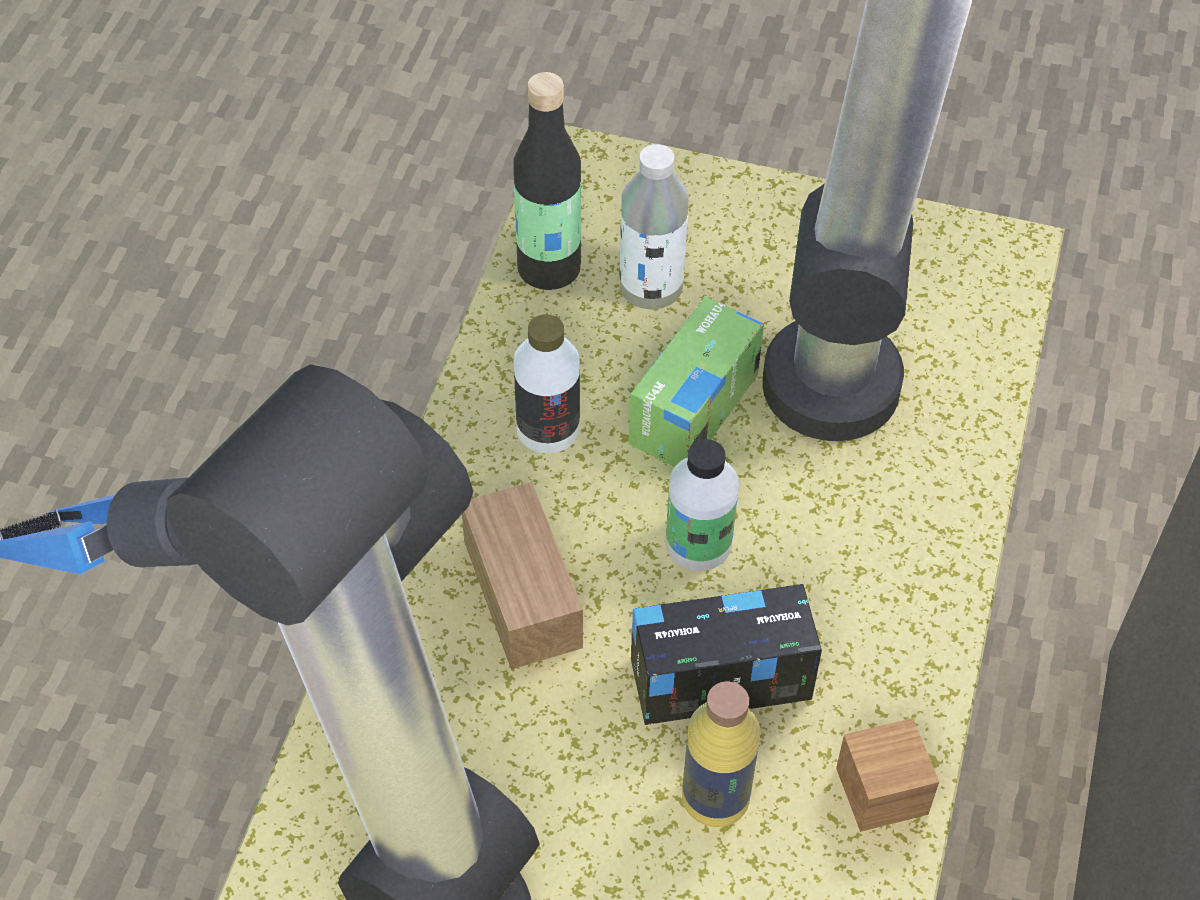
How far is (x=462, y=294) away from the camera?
2763 mm

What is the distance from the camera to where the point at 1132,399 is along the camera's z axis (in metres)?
2.662

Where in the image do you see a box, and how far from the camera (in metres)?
[724,649], 1.493 metres

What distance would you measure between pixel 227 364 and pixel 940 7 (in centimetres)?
155.3

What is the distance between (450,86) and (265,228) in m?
0.395

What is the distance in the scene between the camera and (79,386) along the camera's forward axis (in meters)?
2.659

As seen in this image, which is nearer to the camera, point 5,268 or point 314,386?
point 314,386

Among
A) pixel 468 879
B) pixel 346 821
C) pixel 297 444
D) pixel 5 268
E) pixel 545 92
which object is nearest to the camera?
pixel 297 444

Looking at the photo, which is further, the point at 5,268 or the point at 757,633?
the point at 5,268

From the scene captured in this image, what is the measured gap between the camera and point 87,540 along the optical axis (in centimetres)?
128.4

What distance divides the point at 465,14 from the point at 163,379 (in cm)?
84.1

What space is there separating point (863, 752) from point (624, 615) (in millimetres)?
243

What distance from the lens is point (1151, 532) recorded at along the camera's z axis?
2532 millimetres

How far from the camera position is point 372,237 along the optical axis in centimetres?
282.6

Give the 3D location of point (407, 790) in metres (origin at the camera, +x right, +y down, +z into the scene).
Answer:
(-0.120, 0.212, 1.204)

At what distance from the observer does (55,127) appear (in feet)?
9.687

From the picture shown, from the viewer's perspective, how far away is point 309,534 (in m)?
0.994

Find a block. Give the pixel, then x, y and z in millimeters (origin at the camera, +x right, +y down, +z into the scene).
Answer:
(522, 576), at (-62, 101, 1553)

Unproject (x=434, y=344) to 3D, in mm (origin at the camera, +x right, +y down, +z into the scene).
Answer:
(-231, -147, 2708)
